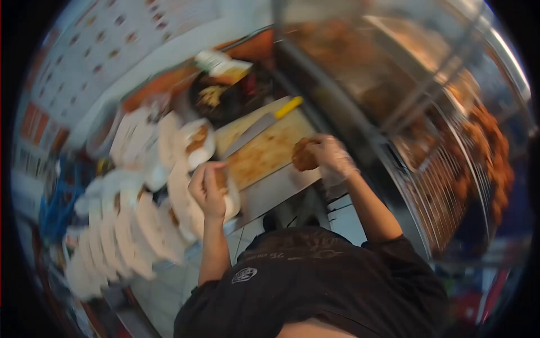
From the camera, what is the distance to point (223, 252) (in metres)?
0.322

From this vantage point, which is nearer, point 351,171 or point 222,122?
point 351,171

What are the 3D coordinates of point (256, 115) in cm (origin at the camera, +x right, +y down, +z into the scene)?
(-7.5, -20.2, 62.6)

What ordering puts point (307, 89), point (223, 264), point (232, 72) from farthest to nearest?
1. point (307, 89)
2. point (232, 72)
3. point (223, 264)

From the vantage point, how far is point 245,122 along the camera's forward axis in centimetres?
61.6

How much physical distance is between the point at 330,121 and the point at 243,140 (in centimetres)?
32.7

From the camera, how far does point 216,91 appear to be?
2.027 feet

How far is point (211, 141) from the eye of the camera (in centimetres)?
57.1

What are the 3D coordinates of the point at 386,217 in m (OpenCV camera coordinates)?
(0.226, 0.098, 0.293)

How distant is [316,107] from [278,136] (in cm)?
19.9

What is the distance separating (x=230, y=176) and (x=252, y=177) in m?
0.072

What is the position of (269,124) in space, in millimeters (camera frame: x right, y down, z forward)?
(-25, -165, 617)

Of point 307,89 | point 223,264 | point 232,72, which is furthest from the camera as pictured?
point 307,89

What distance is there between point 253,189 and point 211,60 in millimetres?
544

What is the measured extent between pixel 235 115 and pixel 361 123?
17.48 inches

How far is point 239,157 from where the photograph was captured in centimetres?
58.2

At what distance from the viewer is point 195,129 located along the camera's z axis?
1.998 ft

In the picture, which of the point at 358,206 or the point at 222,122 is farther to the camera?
the point at 222,122

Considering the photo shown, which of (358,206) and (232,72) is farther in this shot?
(232,72)

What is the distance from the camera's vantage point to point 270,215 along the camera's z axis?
1.363 meters

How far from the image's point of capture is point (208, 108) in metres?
0.607

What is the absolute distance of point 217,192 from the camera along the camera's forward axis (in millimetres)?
289

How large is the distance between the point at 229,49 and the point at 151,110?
0.424 m
